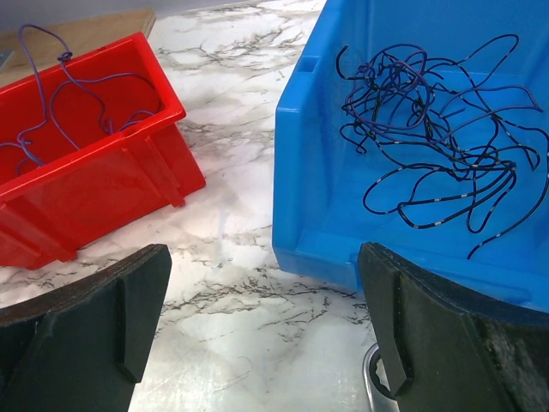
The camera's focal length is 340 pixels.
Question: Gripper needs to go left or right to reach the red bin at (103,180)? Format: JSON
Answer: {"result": "left"}

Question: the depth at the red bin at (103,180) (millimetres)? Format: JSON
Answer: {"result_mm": 213}

